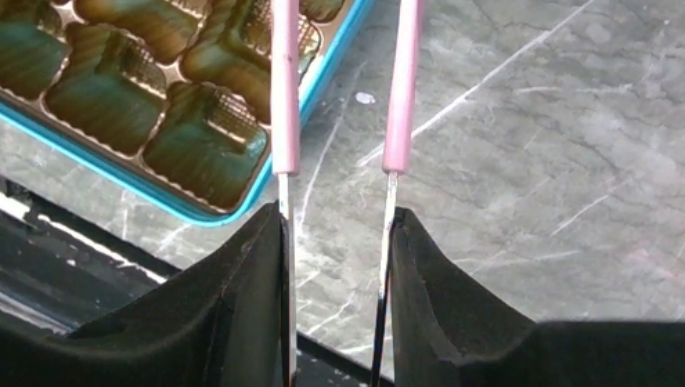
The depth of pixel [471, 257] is 28.8 cm.
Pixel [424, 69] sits 25.0 cm from the camera.
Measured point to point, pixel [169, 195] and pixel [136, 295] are 11.7 cm apart.
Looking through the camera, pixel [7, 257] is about 33.9 cm away.
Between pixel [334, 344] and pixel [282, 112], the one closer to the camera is pixel [282, 112].
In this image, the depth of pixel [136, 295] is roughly 33.4 cm.
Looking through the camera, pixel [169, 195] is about 24.0 cm away.
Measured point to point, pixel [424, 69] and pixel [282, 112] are 12.8 cm apart.
